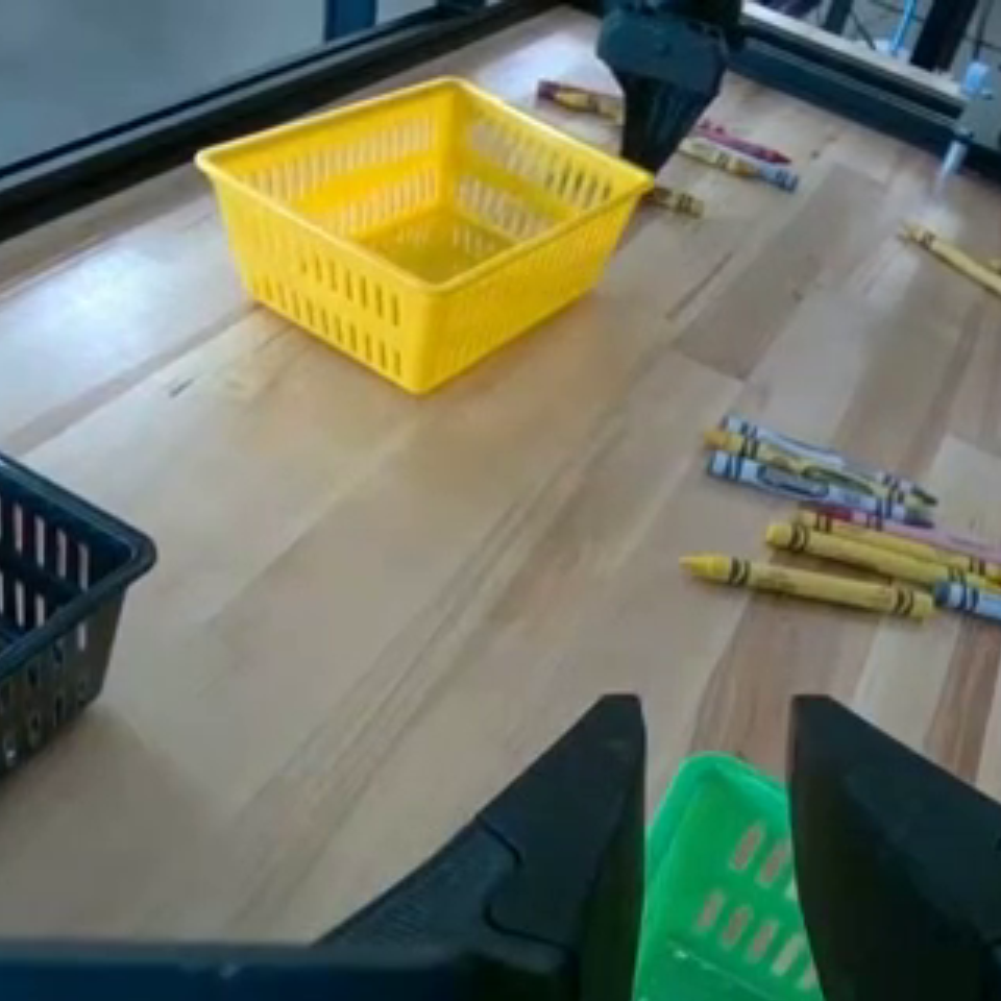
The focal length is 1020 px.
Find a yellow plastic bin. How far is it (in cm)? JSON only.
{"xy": [423, 214], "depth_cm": 46.9}
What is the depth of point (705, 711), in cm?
31.0
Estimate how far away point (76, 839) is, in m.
0.238
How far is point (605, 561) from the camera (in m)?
0.345
